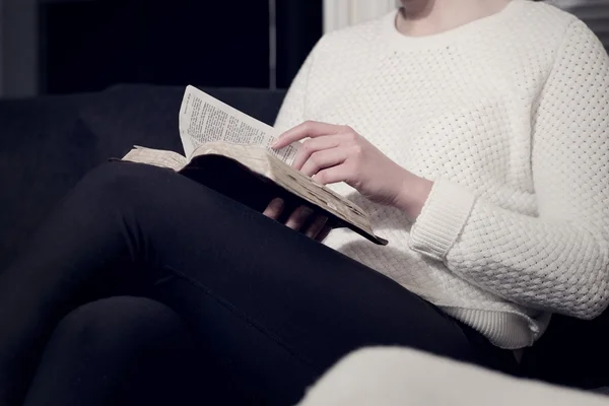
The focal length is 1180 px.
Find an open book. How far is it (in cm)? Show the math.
Pixel: (247, 159)
Endpoints: (180, 127), (385, 241)
Span in pixels = √((385 − 180)² + (241 − 127)²) = 235 px
Actual span ≈ 24.7 cm
Depth = focal length × actual span ÷ span in pixels = 1180 × 24.7 ÷ 235 = 124.0 cm
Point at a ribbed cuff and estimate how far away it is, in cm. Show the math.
Pixel: (442, 219)
Endpoints: (423, 253), (459, 185)
Span in pixels = √((459 − 423)² + (253 − 185)²) = 77 px
Actual span ≈ 8.6 cm
Depth = focal length × actual span ÷ span in pixels = 1180 × 8.6 ÷ 77 = 131.8 cm
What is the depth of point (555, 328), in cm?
152.5
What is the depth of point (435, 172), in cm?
141.3
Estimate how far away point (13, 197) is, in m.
1.850
